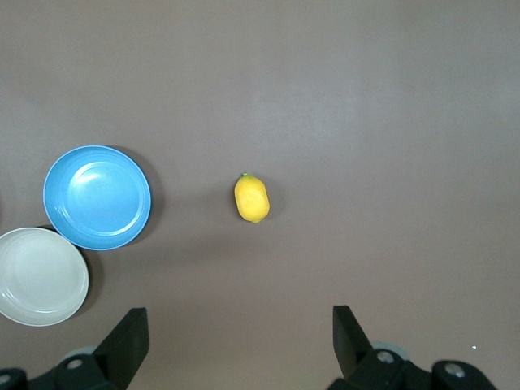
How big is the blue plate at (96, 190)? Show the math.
Physical size ≈ 19.7 cm
Endpoints: (43, 197), (150, 197)
Apparent size = 150 - 43 = 107 px
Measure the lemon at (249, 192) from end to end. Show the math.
Physical size ≈ 9.3 cm
Endpoints: (245, 173), (257, 222)
Apparent size = √((257 - 245)² + (222 - 173)²) = 50 px
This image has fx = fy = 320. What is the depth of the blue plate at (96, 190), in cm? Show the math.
Distance = focal length · physical size / apparent size = 320 · 19.7 / 107 = 58.9 cm
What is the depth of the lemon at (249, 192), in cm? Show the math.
Distance = focal length · physical size / apparent size = 320 · 9.3 / 50 = 59.5 cm
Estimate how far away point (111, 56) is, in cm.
57.7
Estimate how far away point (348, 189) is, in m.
0.618
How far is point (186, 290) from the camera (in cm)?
63.8
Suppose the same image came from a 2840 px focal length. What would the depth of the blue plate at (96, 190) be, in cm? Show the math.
Distance = focal length · physical size / apparent size = 2840 · 19.7 / 107 = 522.9 cm
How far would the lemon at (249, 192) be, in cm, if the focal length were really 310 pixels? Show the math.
Distance = focal length · physical size / apparent size = 310 · 9.3 / 50 = 57.7 cm
